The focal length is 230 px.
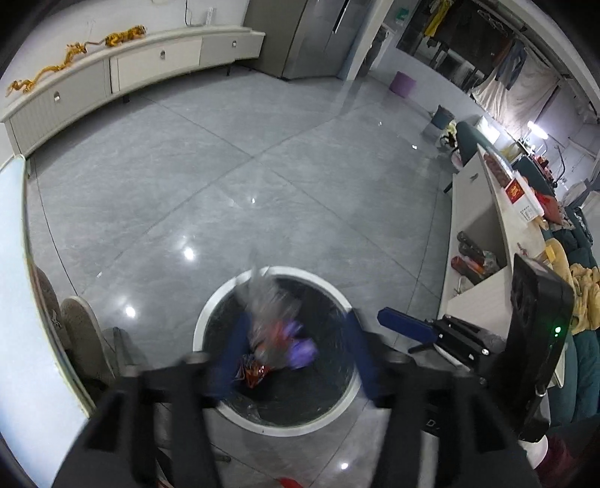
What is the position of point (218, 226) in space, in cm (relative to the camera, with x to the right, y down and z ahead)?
(-23.3, -7.7, 65.4)

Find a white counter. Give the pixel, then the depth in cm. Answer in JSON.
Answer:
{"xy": [488, 232], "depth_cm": 68.6}

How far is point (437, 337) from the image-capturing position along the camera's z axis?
15.9 cm

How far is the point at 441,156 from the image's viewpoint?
1.667 metres

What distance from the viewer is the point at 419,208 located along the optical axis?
1027 millimetres

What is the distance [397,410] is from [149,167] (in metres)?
0.935

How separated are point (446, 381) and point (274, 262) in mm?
599

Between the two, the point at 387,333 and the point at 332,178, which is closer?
the point at 387,333

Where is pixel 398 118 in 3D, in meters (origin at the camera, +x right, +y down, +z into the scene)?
(0.973, -1.292, 1.781)

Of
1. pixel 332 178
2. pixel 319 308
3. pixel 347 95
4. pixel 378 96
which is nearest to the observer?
pixel 319 308

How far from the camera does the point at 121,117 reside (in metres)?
0.791

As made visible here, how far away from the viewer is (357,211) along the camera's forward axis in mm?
860

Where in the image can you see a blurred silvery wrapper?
[268, 300]

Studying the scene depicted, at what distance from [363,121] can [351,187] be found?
844 millimetres

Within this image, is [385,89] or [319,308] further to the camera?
[385,89]

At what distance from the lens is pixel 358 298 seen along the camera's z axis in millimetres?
667

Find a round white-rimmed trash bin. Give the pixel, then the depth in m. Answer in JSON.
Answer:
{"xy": [212, 302], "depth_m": 0.290}

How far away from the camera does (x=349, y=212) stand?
0.843m

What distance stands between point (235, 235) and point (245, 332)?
0.577 m

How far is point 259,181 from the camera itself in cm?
79.3
